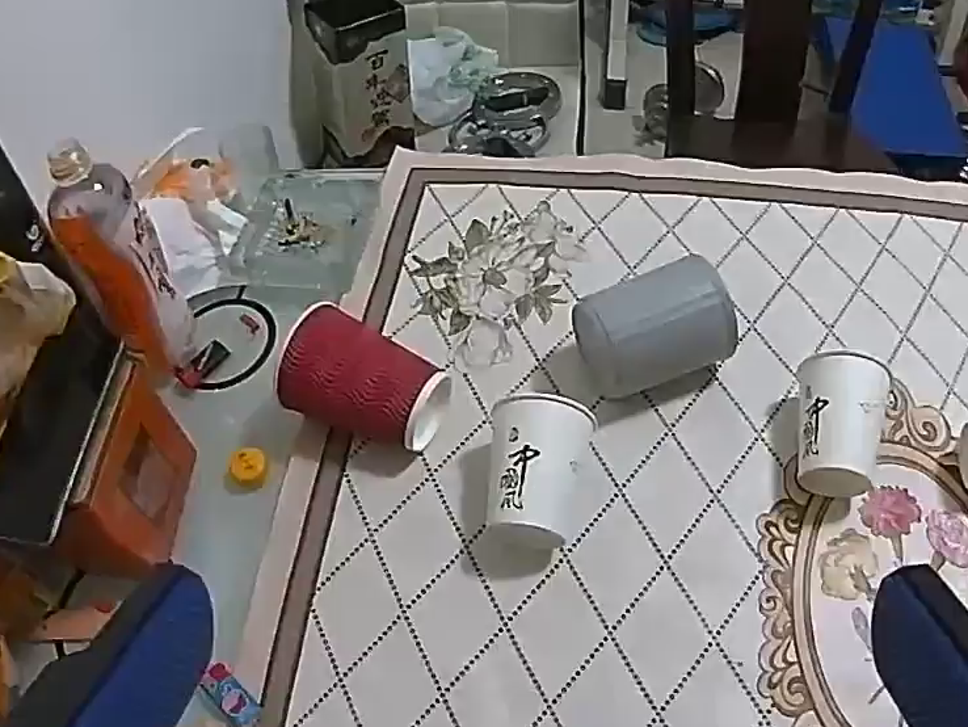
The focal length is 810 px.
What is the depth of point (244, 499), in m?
0.580
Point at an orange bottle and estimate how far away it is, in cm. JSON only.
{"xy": [112, 252], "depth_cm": 53.9}
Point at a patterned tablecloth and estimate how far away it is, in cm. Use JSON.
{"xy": [531, 692], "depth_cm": 47.9}
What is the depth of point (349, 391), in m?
0.560
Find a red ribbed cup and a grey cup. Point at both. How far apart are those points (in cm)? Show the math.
Red ribbed cup: pixel (357, 377), depth ≈ 56.0 cm
Grey cup: pixel (656, 324), depth ≈ 57.3 cm
Offset in the image plane ≈ 21.6 cm
Depth offset = 57.3 - 56.0 = 1.3 cm
Straight-line distance = √(offset in the image plane² + depth offset²) = √(21.6² + 1.3²) = 21.6 cm
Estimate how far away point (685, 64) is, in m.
1.329
